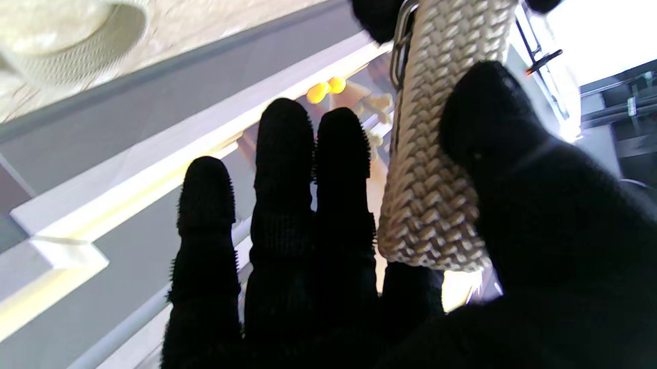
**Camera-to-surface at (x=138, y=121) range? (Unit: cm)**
35.0 centimeters

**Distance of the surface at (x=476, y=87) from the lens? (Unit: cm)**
7.8 centimeters

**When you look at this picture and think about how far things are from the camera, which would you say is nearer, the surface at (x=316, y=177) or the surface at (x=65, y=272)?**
the surface at (x=316, y=177)

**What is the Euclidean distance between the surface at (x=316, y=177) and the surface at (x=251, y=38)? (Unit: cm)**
44.1 centimeters

